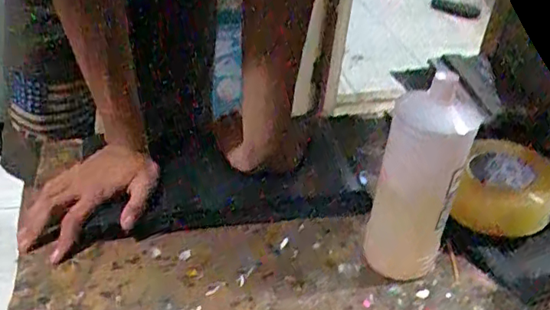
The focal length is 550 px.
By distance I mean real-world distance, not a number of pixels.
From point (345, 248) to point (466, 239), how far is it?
142 mm

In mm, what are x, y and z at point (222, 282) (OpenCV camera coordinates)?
(-58, 140, 609)

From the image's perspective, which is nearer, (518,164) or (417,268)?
(417,268)

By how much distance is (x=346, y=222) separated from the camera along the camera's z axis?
68.9 centimetres

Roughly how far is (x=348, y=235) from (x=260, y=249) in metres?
0.110

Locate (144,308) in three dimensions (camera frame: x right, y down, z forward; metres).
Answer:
(-0.134, 0.158, 0.571)

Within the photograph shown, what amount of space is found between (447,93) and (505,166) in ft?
0.826

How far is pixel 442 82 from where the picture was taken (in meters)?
0.529

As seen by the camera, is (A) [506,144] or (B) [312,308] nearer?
(B) [312,308]

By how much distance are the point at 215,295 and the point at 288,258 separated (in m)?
0.096

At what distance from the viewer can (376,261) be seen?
63.1 centimetres

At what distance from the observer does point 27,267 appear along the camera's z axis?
59.0cm

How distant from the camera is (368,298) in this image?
1.974 ft

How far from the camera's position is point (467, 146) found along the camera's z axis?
1.754 feet

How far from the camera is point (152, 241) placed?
63.4cm

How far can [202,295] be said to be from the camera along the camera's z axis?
0.592 meters

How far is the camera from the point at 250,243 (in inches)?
25.37

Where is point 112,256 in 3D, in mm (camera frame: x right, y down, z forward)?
(-181, 113, 618)

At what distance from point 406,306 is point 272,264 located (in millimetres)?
154

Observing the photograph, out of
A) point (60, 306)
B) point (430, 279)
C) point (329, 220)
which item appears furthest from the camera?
point (329, 220)

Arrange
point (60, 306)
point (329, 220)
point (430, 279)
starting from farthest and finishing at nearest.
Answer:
point (329, 220)
point (430, 279)
point (60, 306)

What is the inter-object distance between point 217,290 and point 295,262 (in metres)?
0.096

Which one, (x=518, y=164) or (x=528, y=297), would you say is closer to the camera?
(x=528, y=297)
